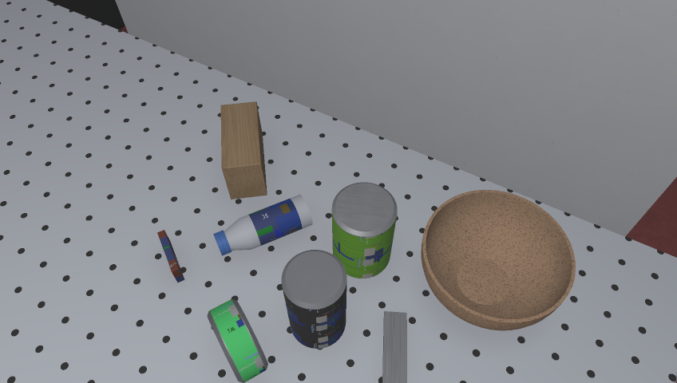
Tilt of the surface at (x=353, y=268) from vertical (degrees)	0
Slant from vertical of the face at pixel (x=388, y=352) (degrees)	90
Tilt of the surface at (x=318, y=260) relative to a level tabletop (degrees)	0
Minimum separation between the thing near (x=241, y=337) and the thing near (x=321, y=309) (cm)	4.1
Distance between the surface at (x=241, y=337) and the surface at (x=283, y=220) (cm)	17.5
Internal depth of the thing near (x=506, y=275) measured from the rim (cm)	7.7
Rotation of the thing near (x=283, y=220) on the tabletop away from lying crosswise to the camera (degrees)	26
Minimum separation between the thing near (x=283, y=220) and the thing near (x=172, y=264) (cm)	5.3
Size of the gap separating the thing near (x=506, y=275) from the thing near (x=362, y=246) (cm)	3.4
